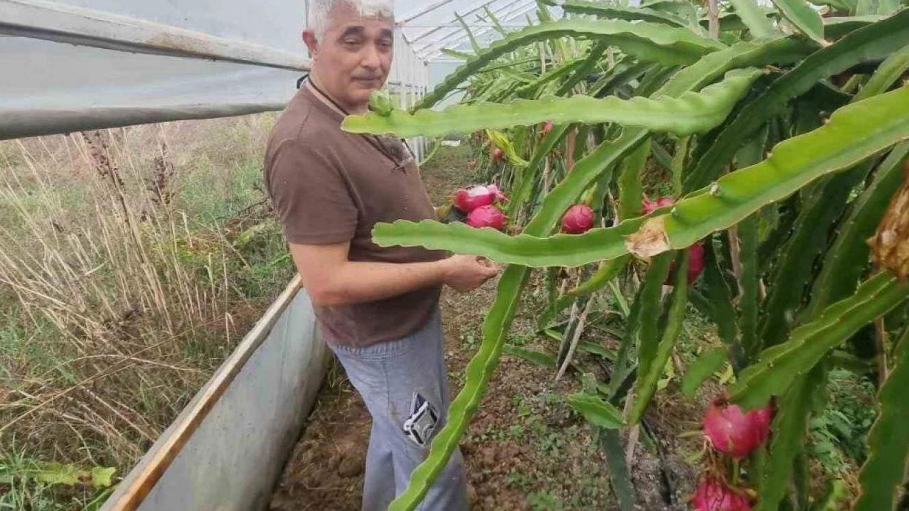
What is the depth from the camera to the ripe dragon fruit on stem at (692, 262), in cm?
55.4
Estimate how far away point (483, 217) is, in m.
0.91
